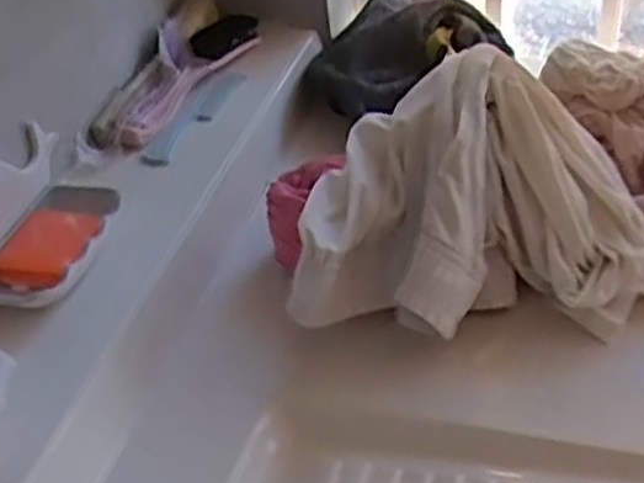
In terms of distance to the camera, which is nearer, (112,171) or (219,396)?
(219,396)

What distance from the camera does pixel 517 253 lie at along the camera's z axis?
64.9cm

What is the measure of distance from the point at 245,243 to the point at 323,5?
331 millimetres

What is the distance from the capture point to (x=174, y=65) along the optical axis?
2.837 feet

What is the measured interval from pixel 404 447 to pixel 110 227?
27.2cm

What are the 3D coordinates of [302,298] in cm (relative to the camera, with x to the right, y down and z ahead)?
(-1.3, 3.8, 60.7)

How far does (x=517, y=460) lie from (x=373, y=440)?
0.311 ft

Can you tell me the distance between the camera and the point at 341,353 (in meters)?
0.650

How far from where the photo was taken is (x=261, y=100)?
856mm

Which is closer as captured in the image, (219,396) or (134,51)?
(219,396)

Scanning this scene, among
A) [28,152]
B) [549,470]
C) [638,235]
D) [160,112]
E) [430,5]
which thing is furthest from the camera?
[430,5]

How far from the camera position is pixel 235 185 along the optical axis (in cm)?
77.8

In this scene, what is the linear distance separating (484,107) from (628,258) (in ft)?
0.486

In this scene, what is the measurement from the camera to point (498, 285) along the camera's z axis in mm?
656

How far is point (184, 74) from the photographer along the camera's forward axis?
86.2cm

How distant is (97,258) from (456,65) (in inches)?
11.31

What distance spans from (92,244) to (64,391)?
12.0 cm

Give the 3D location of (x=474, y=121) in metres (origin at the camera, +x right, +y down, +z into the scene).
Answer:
(0.104, -0.082, 0.614)

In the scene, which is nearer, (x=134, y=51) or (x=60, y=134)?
(x=60, y=134)

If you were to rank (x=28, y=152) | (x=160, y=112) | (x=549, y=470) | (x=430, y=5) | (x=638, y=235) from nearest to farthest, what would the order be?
(x=549, y=470)
(x=638, y=235)
(x=28, y=152)
(x=160, y=112)
(x=430, y=5)

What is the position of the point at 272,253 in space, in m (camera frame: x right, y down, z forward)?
(-0.038, 0.009, 0.722)

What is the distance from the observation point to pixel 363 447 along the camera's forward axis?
0.596 meters

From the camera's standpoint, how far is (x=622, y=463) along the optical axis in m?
0.553
